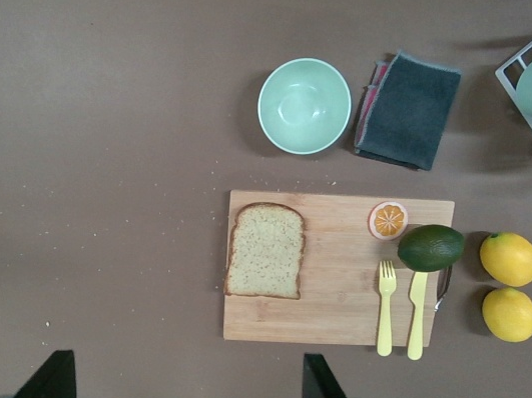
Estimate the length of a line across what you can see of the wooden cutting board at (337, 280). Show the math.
Real size ≈ 23.4 cm
Edges: (335, 343), (342, 196)
Size in the image = √((342 − 335)² + (343 − 196)²) = 147 px
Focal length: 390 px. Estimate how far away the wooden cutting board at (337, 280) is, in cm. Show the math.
Distance from the camera = focal length × real size ÷ size in the image = 390 × 23.4 ÷ 147 = 62.1 cm
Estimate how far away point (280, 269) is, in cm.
58.4
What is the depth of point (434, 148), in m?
0.538
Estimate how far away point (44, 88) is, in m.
0.546
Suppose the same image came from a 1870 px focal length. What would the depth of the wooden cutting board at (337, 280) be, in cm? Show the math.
Distance from the camera = focal length × real size ÷ size in the image = 1870 × 23.4 ÷ 147 = 297.7 cm
